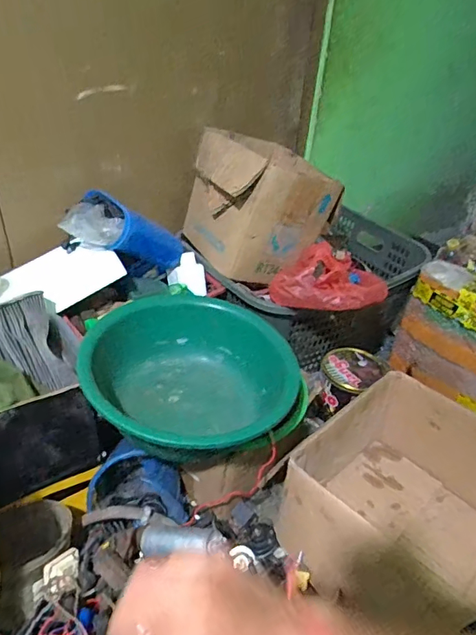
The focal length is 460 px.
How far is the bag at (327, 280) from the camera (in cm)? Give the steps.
Edge pixels: (268, 285), (387, 291)
Actual span ≈ 24.4 cm
Span in the image = √((387 − 268)² + (291 − 285)²) = 119 px
Distance from the camera = focal length × actual span / span in the image = 460 × 24.4 / 119 = 94.3 cm
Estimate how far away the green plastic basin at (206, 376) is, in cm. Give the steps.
Edge pixels: (77, 376), (304, 378)
Actual span ≈ 40.0 cm
Span in the image = √((304 − 77)² + (378 − 376)²) = 227 px
Distance from the camera = focal length × actual span / span in the image = 460 × 40.0 / 227 = 81.1 cm
